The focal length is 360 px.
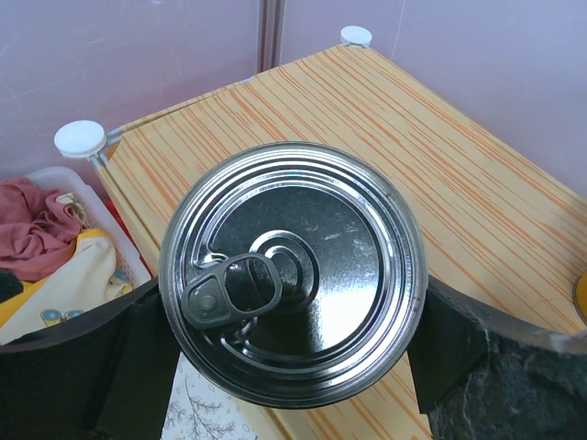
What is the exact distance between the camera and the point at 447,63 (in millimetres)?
433

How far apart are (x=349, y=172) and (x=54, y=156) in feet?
1.795

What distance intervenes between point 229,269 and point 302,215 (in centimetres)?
2.7

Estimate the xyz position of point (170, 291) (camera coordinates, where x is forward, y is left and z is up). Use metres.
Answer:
(0.106, 0.037, -0.020)

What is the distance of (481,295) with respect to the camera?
247 millimetres

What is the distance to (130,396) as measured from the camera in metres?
0.093

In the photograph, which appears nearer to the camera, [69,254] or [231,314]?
[231,314]

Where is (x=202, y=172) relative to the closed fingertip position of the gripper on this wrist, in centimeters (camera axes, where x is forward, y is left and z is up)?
(13.0, 7.3, 5.9)

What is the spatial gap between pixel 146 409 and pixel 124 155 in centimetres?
22.9

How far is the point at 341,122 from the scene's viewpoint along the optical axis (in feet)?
1.074

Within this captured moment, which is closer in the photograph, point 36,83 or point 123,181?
point 123,181

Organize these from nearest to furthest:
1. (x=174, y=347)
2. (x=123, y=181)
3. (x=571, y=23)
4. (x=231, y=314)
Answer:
(x=231, y=314), (x=174, y=347), (x=123, y=181), (x=571, y=23)

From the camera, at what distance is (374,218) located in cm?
10.8

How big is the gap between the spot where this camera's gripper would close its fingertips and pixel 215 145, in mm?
181

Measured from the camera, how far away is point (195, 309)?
9.9 cm

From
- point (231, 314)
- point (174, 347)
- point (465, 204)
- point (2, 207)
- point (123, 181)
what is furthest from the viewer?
point (2, 207)

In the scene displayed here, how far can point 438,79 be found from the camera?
0.451 meters

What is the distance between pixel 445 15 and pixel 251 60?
35.6cm

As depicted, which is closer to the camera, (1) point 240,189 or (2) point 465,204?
(1) point 240,189

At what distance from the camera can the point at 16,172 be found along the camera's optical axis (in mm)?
489

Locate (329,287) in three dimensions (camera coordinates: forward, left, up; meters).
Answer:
(0.105, -0.010, -0.018)

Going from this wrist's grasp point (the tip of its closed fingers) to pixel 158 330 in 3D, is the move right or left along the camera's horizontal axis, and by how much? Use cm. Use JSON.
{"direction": "left", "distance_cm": 4.2}

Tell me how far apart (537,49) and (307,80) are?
0.774ft

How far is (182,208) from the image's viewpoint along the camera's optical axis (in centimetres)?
11.0

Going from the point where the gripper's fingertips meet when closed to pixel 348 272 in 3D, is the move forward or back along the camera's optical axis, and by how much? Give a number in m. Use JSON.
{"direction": "back", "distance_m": 0.044}

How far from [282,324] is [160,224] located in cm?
17.5

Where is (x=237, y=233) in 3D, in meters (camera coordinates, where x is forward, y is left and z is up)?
(0.108, 0.018, -0.003)
